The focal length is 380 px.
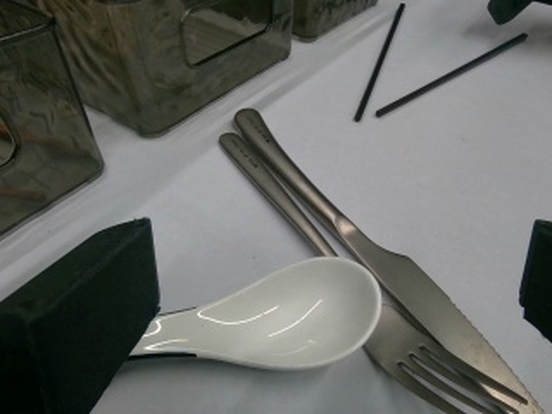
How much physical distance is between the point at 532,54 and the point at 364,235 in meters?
0.302

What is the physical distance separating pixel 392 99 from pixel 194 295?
202 millimetres

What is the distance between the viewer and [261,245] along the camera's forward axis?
178 millimetres

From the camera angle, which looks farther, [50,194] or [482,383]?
[50,194]

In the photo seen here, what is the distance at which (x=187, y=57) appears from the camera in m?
0.217

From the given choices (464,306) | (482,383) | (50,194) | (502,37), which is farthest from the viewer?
(502,37)

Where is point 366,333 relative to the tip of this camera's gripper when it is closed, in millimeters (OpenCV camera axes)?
(13, 37, 15)

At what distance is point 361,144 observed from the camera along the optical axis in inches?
9.23

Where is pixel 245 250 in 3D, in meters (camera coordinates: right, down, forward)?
(-0.014, 0.020, 0.176)

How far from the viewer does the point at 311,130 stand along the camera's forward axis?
241mm

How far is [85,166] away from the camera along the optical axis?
196 mm

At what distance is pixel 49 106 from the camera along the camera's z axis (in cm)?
16.7

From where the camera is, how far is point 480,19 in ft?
1.271

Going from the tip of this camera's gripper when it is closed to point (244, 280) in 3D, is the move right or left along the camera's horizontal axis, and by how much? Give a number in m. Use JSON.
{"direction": "left", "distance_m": 0.032}

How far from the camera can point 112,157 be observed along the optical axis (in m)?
0.216

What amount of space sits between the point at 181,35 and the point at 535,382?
23.2 cm

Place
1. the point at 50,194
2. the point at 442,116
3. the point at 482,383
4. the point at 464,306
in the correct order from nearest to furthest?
the point at 482,383 → the point at 464,306 → the point at 50,194 → the point at 442,116

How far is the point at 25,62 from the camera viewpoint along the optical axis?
152 millimetres

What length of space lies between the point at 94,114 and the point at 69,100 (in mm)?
72

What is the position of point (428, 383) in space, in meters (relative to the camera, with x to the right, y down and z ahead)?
(0.056, 0.065, 0.133)

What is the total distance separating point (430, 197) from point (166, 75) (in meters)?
0.162

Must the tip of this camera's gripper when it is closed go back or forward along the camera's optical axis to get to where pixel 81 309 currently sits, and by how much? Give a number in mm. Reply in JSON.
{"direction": "back", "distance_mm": 50}

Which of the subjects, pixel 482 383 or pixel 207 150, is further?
pixel 207 150

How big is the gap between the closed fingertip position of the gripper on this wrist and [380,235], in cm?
8.0

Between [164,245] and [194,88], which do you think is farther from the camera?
[194,88]

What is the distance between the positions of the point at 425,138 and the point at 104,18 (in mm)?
194

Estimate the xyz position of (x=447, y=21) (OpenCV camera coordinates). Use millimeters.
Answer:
(181, -196, 380)
